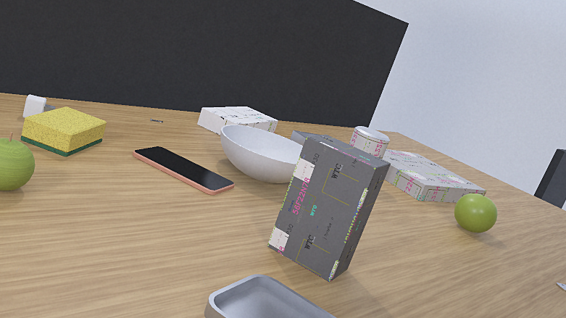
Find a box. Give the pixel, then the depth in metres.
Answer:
(426, 178), 1.205 metres

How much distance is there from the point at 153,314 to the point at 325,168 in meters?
0.266

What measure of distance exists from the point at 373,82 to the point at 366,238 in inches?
46.82

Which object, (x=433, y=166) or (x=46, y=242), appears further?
(x=433, y=166)

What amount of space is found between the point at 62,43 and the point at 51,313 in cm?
78.3

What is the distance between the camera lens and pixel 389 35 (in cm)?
188.9

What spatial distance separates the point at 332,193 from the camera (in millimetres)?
644

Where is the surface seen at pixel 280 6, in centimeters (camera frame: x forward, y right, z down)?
(146.8, -0.6, -41.1)

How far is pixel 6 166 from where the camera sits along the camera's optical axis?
574mm

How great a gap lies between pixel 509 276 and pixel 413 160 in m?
0.498

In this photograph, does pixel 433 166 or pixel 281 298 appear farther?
pixel 433 166

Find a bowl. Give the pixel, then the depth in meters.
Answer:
(263,146), 1.034 meters

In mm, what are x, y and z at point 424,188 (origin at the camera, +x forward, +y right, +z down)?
(1148, 297, 63)

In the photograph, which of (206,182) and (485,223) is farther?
(485,223)

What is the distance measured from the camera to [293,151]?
1026mm

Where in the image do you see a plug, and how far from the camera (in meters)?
(35, 106), 0.834 meters

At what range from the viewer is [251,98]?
153.9cm

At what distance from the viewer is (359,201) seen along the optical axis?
2.063ft

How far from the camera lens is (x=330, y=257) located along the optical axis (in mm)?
652

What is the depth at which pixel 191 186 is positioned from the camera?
80.1 cm
